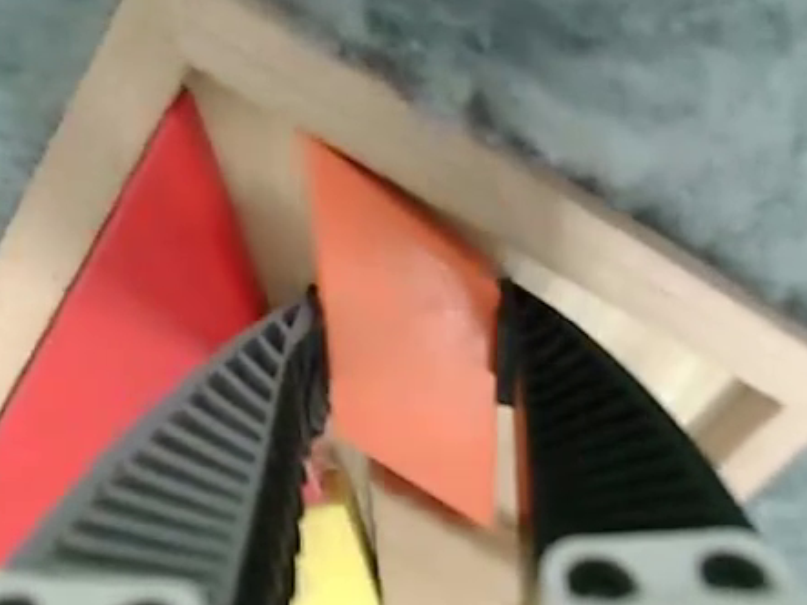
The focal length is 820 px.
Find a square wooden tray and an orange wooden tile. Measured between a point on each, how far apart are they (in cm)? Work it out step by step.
Square wooden tray: at (408, 132), depth ≈ 10.4 cm
Orange wooden tile: at (408, 389), depth ≈ 12.0 cm
Gap in the image plane ≈ 3.6 cm
Depth gap = 12.0 - 10.4 = 1.6 cm
Total distance = √(gap in the image plane² + depth gap²) = √(3.6² + 1.6²) = 3.9 cm
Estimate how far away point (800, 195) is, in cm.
12.0
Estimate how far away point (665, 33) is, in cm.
10.5
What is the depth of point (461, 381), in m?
0.120
